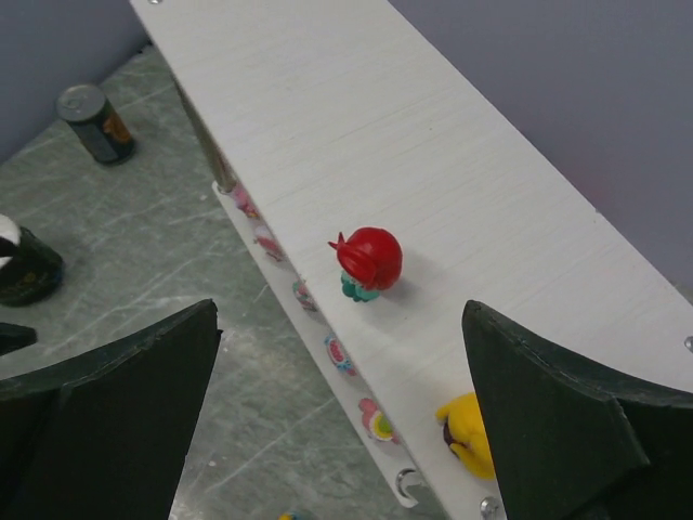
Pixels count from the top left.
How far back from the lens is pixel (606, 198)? 61 centimetres
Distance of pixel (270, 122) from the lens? 32 centimetres
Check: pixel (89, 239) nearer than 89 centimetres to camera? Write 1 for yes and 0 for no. 1
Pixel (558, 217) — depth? 29 centimetres
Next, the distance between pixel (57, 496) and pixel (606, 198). 69 centimetres
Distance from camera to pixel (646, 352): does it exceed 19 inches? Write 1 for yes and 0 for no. 0
